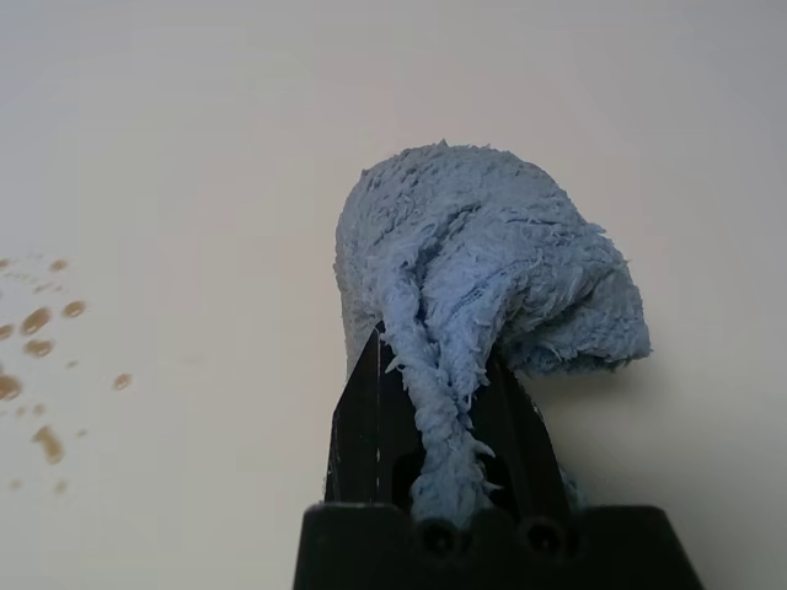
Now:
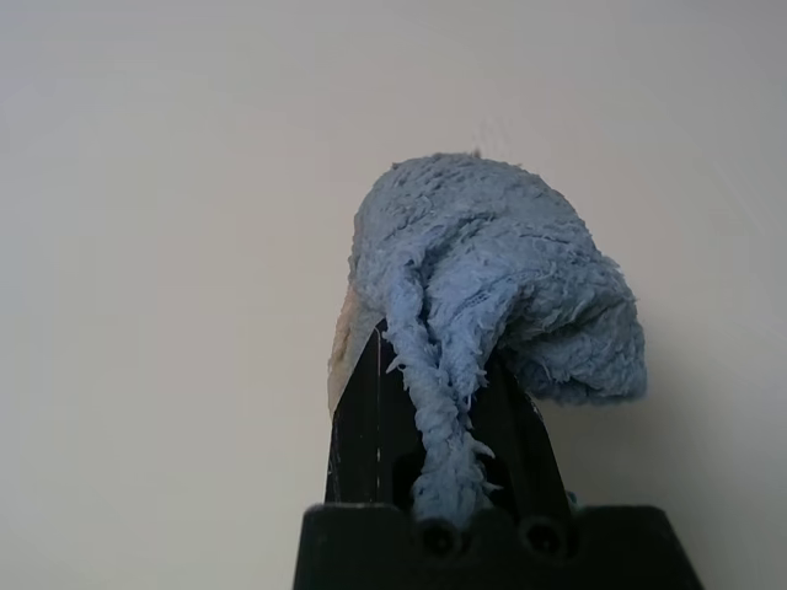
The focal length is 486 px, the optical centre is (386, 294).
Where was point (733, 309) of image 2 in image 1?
out of view
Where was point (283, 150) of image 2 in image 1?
[267, 133]
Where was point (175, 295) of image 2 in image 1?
[119, 321]
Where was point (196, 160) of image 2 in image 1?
[150, 150]
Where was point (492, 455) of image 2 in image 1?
on the gripper
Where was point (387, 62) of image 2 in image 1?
[392, 33]
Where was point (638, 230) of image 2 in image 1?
[762, 204]
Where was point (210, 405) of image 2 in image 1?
[173, 482]
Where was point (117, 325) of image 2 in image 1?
[30, 367]
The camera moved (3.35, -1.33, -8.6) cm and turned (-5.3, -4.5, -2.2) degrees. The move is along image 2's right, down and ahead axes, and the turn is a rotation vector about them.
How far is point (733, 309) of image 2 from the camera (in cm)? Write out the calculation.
In image 1: out of view, so can't triangulate
Depth ~ 24.1 cm
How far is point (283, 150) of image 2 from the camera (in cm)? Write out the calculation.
In image 1: (267, 133)
Lens distortion: small
Corrected for the turn = (267, 133) rotated by (5.3, 4.5, 2.2) degrees = (310, 81)
Shift in y = 81 - 150 = -69 px
Pixels from centre = 81 - 294 = -213 px
Depth = (focal length * move down - pixels from centre * move ahead) / shift = (486 * (-1.33) - (-213) * (-8.6)) / (-69) = (-646.38 - 1831.8) / (-69) = -2478.18 / (-69) = 35.9 cm
